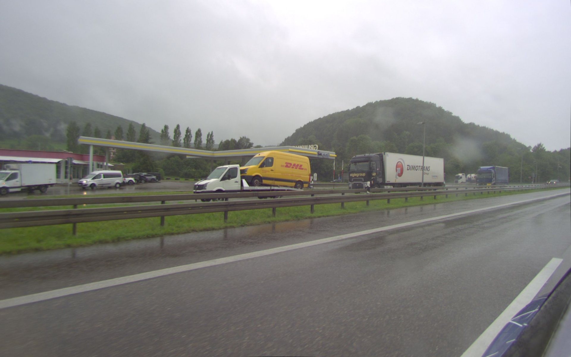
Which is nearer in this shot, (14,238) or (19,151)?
(14,238)

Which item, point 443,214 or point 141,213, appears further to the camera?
point 443,214

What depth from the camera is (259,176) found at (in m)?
19.4

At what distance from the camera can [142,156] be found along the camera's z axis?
70752 mm

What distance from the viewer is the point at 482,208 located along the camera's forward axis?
14607 mm

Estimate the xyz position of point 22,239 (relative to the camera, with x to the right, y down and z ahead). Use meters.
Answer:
(-5.50, 1.31, 6.26)

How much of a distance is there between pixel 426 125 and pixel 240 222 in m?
26.2

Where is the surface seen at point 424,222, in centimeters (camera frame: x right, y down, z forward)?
(478, 152, 987)

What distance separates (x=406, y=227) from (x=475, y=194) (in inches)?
766

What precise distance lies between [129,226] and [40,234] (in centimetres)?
268

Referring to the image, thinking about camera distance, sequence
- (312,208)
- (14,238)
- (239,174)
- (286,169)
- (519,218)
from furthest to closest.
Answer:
(286,169) > (239,174) > (312,208) > (519,218) > (14,238)

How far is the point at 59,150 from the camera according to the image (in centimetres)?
4319

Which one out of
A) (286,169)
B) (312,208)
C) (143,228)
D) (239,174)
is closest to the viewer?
(143,228)

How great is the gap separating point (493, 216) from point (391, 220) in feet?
14.2

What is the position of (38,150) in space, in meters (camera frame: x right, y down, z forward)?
(-35.32, -3.50, 42.90)

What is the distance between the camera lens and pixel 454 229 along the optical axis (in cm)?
845

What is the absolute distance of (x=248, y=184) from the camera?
1825cm

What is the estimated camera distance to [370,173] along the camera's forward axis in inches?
1064

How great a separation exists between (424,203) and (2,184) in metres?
36.3

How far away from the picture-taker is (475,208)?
47.0ft

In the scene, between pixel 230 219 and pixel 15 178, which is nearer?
pixel 230 219

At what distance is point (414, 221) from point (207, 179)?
11.7 metres

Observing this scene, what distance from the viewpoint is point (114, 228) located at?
7.49 metres
